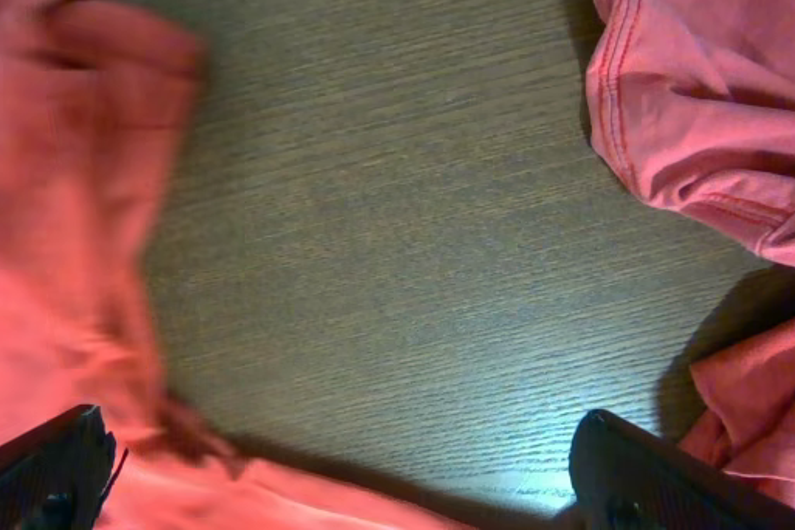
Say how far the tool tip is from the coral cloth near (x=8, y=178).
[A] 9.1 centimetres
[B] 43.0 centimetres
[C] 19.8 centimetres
C
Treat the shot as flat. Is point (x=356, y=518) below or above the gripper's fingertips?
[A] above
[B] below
B
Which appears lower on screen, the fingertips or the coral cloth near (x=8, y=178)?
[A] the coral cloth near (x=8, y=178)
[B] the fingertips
B
